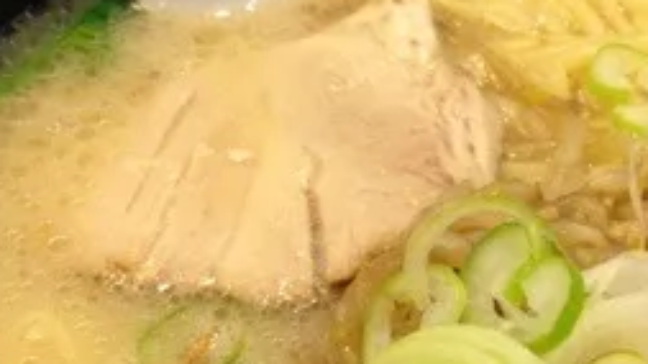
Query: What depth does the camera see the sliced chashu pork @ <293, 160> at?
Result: about 355 millimetres
